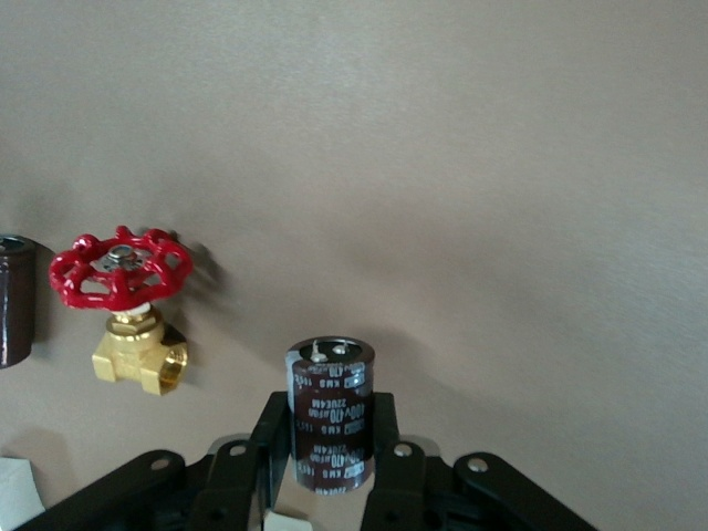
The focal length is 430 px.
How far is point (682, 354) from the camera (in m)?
0.169
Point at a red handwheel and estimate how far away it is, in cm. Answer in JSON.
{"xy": [123, 300], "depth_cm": 15.8}
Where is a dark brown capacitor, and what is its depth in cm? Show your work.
Pixel: (330, 415)
Endpoints: (330, 336), (330, 493)
Size in the image = 493 - 336 = 157 px
Real size ≈ 5.4 cm
Depth = focal length · real size / size in the image = 430 · 5.4 / 157 = 14.8 cm
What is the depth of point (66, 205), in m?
0.205
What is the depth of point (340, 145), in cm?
17.4
